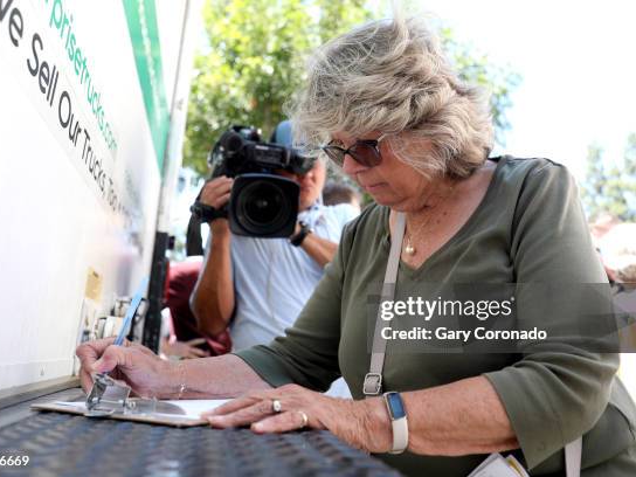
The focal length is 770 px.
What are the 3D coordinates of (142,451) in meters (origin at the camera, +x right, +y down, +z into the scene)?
(-0.19, 0.24, 0.84)

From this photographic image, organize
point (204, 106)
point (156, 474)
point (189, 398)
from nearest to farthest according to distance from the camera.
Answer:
point (156, 474), point (189, 398), point (204, 106)

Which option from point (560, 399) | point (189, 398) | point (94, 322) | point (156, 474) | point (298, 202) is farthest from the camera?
point (298, 202)

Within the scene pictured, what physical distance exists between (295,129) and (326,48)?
9.1 inches

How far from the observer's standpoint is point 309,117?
1791 mm

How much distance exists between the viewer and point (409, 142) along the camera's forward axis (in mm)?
1719

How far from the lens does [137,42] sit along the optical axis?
7.63ft

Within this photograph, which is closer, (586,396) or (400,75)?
(586,396)

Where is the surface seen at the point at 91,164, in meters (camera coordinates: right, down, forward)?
(-0.54, -0.18, 1.81)

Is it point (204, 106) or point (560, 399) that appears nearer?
point (560, 399)

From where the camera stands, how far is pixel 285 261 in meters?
3.07

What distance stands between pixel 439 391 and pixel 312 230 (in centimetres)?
176

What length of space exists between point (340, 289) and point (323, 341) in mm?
142

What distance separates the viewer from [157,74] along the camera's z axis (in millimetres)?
2887

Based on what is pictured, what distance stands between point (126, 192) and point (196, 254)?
2.08 feet

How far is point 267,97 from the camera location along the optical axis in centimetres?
1071

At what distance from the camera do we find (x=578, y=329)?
1379mm

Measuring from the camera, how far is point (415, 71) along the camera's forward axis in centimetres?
170

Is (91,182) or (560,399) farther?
(91,182)

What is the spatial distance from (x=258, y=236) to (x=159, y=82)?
0.75 meters

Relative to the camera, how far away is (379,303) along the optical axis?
5.76 feet

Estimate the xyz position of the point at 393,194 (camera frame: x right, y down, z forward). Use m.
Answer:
(0.17, -0.10, 1.77)

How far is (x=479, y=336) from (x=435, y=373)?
0.12 meters
